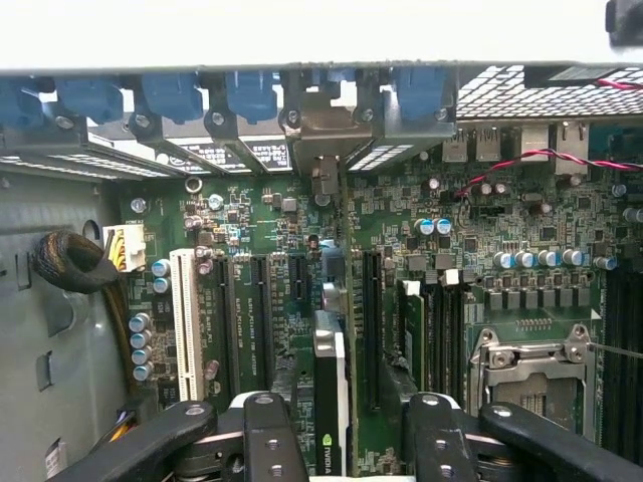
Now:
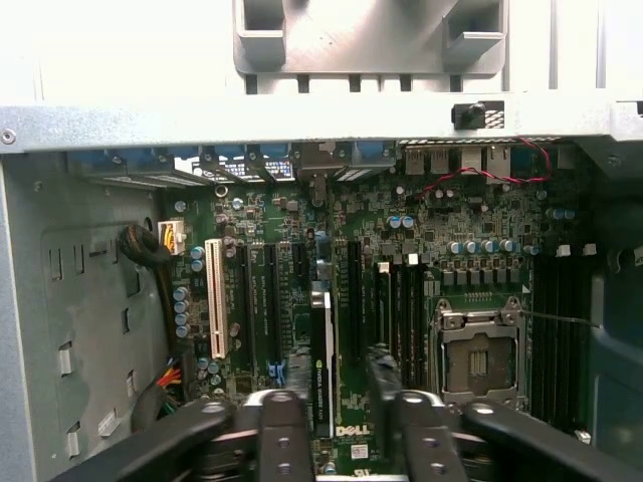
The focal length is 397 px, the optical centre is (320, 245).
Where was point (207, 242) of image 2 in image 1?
[173, 254]
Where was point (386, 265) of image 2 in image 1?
[416, 285]
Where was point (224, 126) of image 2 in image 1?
[139, 32]
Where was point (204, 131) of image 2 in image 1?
[97, 42]
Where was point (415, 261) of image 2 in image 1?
[455, 279]
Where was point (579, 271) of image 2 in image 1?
out of view
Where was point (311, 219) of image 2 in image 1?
[315, 222]
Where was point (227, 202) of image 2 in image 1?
[201, 199]
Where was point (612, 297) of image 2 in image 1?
out of view
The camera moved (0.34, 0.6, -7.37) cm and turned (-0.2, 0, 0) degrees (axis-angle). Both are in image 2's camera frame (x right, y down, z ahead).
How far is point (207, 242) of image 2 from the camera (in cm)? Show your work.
In image 1: (173, 254)
Lens distortion: small
Without the rotation = (173, 254) rotated by (0.2, 0, 0) degrees = (173, 253)
Disparity in x = 173 - 207 = -34 px
Pixels from centre = 173 - 320 = -147 px
Depth = (focal length * move right - pixels from centre * move ahead) / disparity = (397 * 0.34 - (-147) * (-7.37)) / (-34) = (134.98 - 1083.39) / (-34) = -948.41 / (-34) = 27.9 cm
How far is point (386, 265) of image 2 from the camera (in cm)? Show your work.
In image 1: (416, 285)
Lens distortion: small
Without the rotation = (416, 285) rotated by (0.2, 0, 0) degrees = (416, 284)
Disparity in x = 416 - 386 = 30 px
Pixels from centre = 416 - 320 = 96 px
Depth = (focal length * move right - pixels from centre * move ahead) / disparity = (397 * 0.34 - 96 * (-7.37)) / 30 = (134.98 - (-707.52)) / 30 = 842.5 / 30 = 28.1 cm
